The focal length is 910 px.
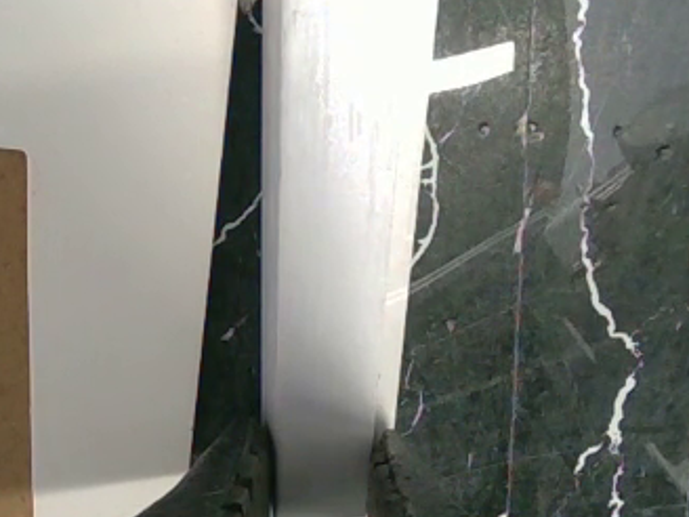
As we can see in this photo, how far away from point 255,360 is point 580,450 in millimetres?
69

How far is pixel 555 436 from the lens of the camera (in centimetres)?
16.7

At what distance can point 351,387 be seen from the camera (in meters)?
0.134

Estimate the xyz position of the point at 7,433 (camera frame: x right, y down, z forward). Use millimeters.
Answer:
(-51, 27, 136)

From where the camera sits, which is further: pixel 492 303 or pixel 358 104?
pixel 492 303

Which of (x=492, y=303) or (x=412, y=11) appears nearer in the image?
(x=412, y=11)

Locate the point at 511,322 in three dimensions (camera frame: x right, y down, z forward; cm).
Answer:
(2.8, 1.1, 15.1)

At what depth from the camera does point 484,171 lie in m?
0.136

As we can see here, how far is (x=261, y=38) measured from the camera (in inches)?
4.50

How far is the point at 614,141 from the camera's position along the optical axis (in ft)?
0.456

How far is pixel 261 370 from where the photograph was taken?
0.141 metres

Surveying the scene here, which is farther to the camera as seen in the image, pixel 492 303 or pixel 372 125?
pixel 492 303

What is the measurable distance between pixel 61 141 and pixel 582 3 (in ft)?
0.235

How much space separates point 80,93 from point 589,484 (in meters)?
0.121

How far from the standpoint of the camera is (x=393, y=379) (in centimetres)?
14.0

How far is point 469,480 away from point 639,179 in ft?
0.207

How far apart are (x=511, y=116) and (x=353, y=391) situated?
4.6cm

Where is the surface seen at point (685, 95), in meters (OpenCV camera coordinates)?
(0.051, -0.024, 0.138)

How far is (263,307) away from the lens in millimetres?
130

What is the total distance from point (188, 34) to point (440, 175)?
4.3 centimetres

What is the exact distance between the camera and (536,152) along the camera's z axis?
0.137 metres
